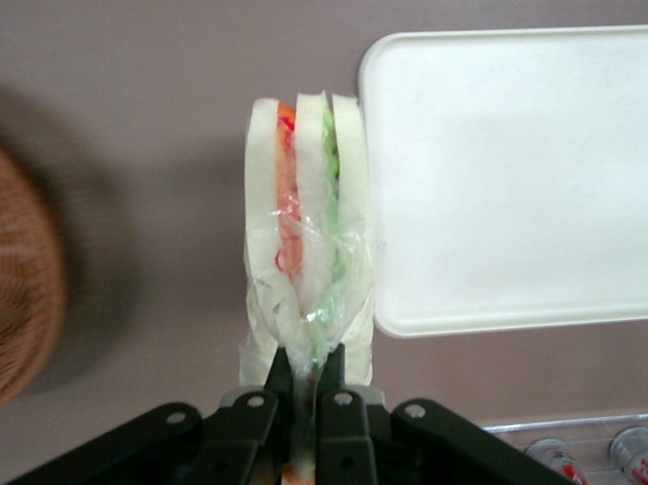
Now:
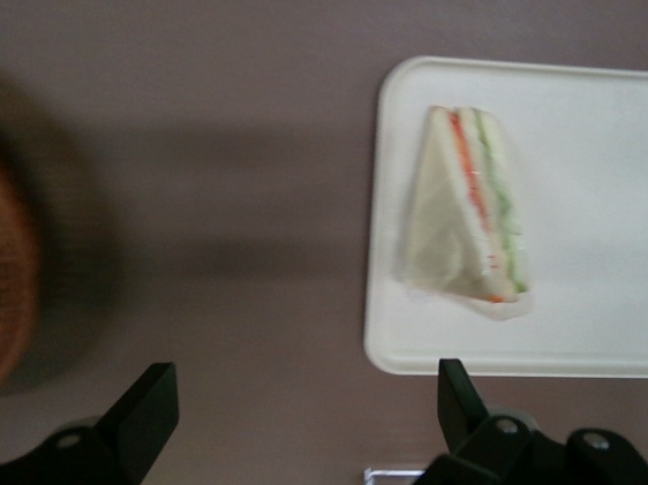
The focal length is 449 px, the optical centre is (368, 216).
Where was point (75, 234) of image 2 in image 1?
[94, 232]
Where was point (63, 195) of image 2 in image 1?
[80, 196]
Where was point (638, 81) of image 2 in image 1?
[598, 36]
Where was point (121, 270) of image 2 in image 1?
[139, 262]
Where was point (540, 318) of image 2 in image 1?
[534, 270]
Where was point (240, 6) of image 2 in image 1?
[224, 5]
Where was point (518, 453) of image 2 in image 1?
on the gripper
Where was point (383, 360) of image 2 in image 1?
[390, 324]
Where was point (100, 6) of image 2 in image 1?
[99, 18]
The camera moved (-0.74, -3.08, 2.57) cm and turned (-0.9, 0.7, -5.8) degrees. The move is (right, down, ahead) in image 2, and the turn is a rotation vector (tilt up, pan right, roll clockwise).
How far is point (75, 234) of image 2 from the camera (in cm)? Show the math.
In image 1: (94, 232)
Lens distortion: small
Corrected for the turn = (94, 232) rotated by (0.9, -0.7, 5.8) degrees = (87, 197)
Disparity in y = 197 − 234 = -37 px
Pixels from centre = 197 − 216 = -19 px
Depth = (focal length × move down − pixels from centre × move ahead) ÷ disparity = (449 × (-3.08) − (-19) × 2.57) ÷ (-37) = (-1382.92 − (-48.83)) ÷ (-37) = -1334.09 ÷ (-37) = 36.1 cm
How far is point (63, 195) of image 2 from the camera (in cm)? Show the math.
In image 1: (80, 196)
Lens distortion: small
Corrected for the turn = (80, 196) rotated by (0.9, -0.7, 5.8) degrees = (76, 159)
Disparity in y = 159 − 195 = -36 px
Pixels from centre = 159 − 216 = -57 px
Depth = (focal length × move down − pixels from centre × move ahead) ÷ disparity = (449 × (-3.08) − (-57) × 2.57) ÷ (-36) = (-1382.92 − (-146.49)) ÷ (-36) = -1236.43 ÷ (-36) = 34.3 cm
